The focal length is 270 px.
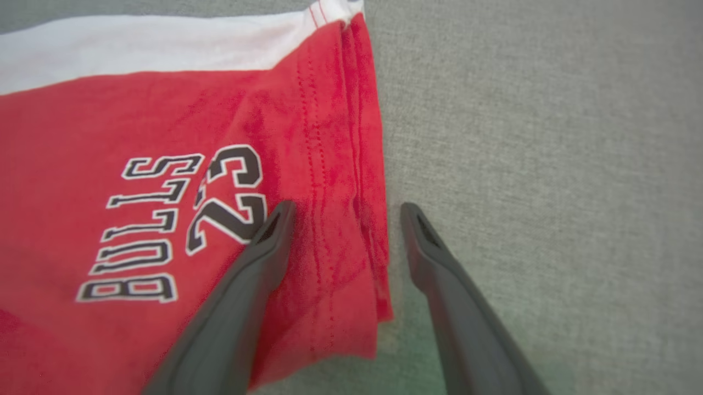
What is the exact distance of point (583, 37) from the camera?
5.10 inches

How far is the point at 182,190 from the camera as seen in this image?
99 millimetres

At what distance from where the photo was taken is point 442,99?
0.386ft

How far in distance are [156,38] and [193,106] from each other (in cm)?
4.6

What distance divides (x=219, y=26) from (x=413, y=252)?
135 mm

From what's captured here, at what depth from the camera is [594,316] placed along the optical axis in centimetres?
9.4

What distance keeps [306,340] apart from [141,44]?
0.490ft

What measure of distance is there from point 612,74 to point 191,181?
19.3cm

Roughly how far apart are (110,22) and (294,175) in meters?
0.126

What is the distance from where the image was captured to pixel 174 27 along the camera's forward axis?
0.126m

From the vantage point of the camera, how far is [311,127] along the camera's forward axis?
0.345ft

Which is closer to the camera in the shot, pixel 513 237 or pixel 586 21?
pixel 513 237

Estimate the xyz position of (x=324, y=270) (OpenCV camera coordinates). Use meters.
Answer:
(-0.009, 0.027, 0.093)

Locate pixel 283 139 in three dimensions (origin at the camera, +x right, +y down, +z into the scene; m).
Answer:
(-0.026, -0.021, 0.105)

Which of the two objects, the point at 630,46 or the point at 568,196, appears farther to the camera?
the point at 630,46

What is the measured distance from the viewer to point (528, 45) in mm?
127

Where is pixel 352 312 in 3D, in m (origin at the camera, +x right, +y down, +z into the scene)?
(0.001, 0.039, 0.089)

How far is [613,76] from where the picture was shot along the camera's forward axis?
12.2 cm

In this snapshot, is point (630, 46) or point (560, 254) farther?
point (630, 46)

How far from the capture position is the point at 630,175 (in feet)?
0.353

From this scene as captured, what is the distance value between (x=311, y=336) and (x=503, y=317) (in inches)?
2.66
